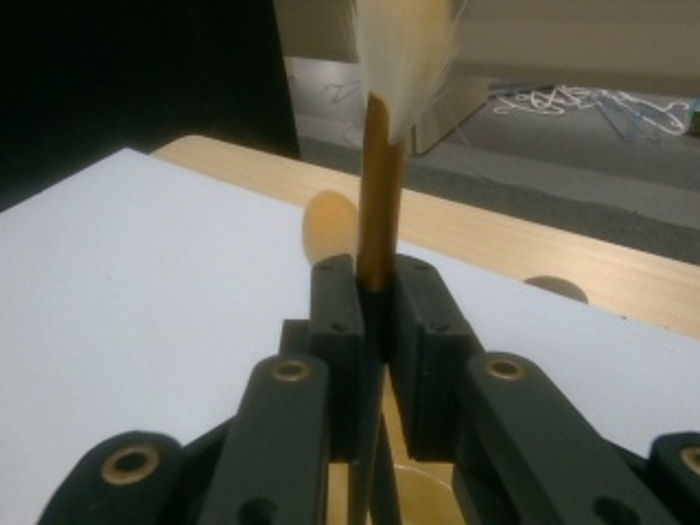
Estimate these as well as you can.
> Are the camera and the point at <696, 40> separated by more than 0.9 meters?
yes
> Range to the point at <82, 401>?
0.303 meters
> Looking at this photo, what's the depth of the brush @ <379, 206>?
0.091 meters
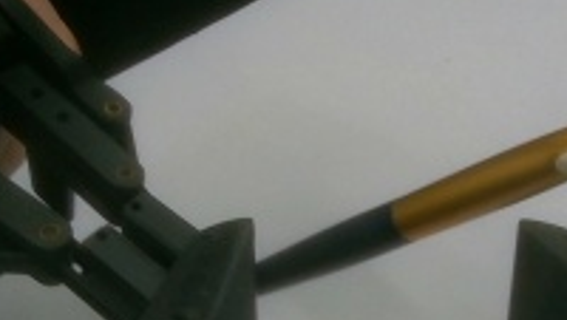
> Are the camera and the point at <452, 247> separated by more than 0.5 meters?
no
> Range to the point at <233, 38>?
0.530 meters
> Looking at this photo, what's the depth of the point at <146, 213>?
0.167 meters
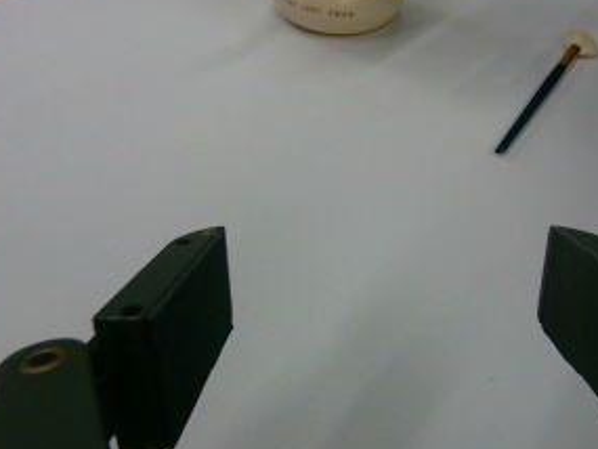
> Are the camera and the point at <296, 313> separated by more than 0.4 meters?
no
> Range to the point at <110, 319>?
0.070 meters
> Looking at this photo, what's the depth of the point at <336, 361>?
0.175 meters
